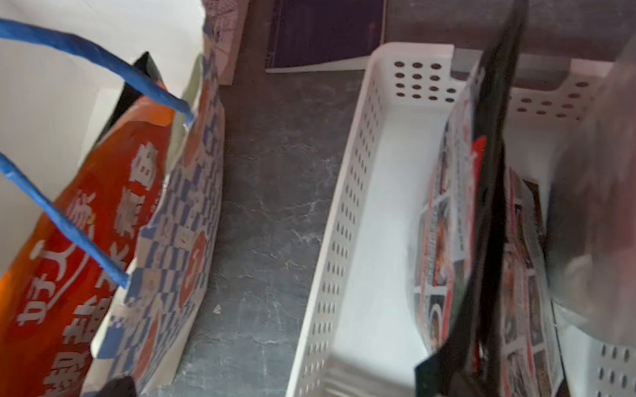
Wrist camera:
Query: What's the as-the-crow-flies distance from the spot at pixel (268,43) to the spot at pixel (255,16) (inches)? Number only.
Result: 1.6
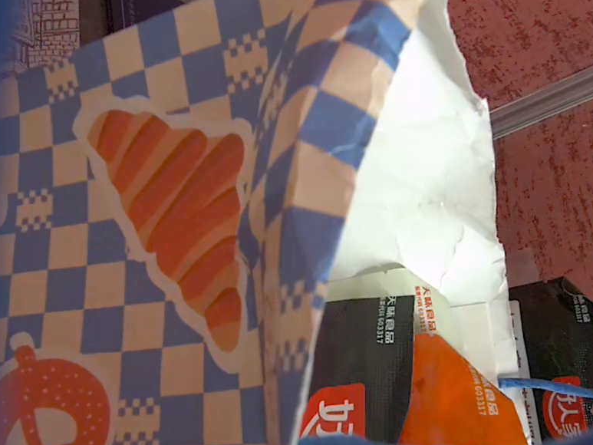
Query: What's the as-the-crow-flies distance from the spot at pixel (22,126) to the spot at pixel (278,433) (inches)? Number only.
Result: 5.6
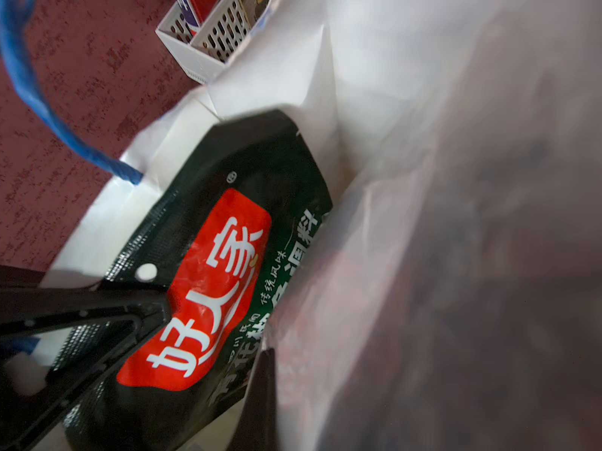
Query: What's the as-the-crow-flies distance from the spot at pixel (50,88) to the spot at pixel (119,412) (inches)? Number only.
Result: 16.1
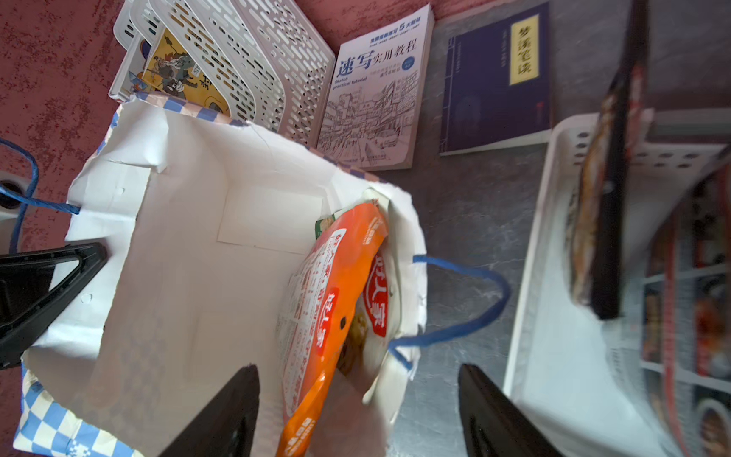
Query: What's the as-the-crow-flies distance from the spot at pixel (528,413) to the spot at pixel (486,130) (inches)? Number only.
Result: 11.7
